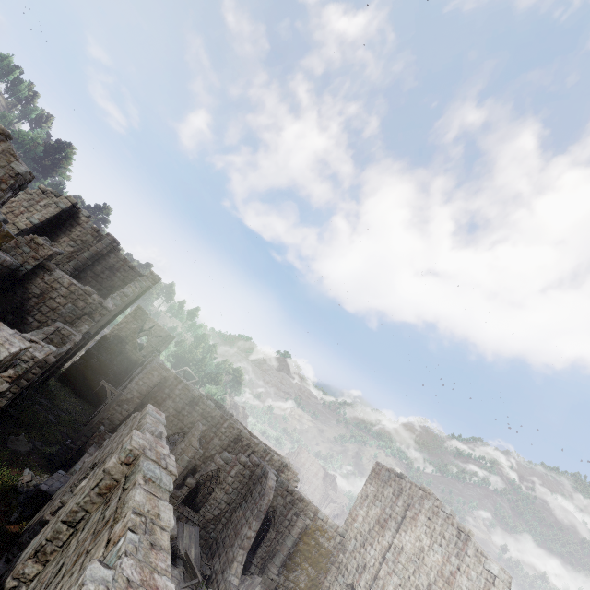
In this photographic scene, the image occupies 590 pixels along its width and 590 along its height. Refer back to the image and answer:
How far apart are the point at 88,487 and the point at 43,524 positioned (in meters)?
6.64

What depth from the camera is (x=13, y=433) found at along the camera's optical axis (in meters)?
16.1

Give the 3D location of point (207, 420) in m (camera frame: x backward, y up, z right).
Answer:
(-24.03, -10.25, -7.10)

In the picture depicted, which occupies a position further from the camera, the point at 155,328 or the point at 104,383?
the point at 155,328

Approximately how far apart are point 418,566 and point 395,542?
6.13 feet

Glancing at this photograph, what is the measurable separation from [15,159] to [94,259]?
10.5m

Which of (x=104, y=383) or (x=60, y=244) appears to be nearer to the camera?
(x=104, y=383)

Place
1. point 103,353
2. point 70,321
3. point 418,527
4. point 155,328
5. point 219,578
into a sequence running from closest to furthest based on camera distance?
point 219,578 < point 70,321 < point 418,527 < point 103,353 < point 155,328

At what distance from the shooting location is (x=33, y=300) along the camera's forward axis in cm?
1767

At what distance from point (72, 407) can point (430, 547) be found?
30396 millimetres

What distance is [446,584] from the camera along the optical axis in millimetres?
17281

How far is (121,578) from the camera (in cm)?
299

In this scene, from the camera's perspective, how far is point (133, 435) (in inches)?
274

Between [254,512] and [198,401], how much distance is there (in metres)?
9.08

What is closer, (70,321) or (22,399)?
(70,321)

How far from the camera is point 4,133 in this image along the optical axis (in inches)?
690

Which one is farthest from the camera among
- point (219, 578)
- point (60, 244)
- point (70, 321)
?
point (60, 244)

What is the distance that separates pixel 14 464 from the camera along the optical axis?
562 inches

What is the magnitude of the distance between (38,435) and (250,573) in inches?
651

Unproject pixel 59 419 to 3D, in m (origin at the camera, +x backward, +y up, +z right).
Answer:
(-21.16, -8.96, -16.89)

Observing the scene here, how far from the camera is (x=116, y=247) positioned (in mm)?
27984

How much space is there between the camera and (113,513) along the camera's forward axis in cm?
479

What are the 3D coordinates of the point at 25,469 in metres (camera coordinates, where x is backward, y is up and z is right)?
(-14.34, -8.49, -13.10)
